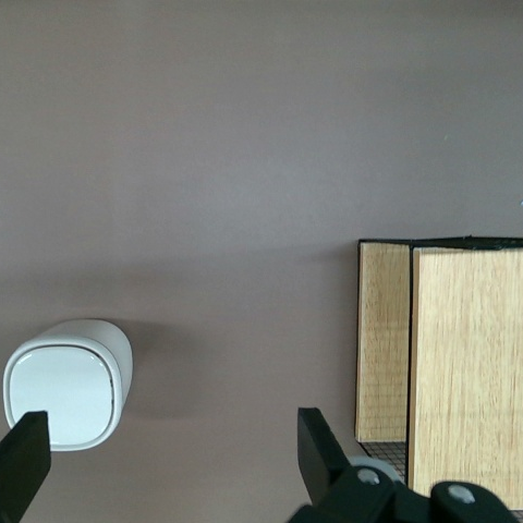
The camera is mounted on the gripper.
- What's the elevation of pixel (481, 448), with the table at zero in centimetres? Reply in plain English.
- It's 17.6 cm up.
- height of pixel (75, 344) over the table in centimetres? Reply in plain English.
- Its height is 13.8 cm.
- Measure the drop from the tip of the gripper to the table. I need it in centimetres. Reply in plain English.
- The drop is 44.4 cm.
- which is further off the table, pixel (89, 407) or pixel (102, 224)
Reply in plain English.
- It's pixel (89, 407).
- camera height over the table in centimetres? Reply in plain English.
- The camera is at 59.4 cm.
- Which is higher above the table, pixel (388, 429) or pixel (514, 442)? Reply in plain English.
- Pixel (514, 442) is higher.
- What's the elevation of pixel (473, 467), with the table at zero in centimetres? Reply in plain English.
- Its height is 17.6 cm.
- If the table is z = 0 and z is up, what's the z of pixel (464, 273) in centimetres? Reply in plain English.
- It's 17.6 cm up.
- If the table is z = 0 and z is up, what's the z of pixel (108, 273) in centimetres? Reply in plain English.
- It's 0.0 cm up.
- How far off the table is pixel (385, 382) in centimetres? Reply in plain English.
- It's 2.4 cm up.
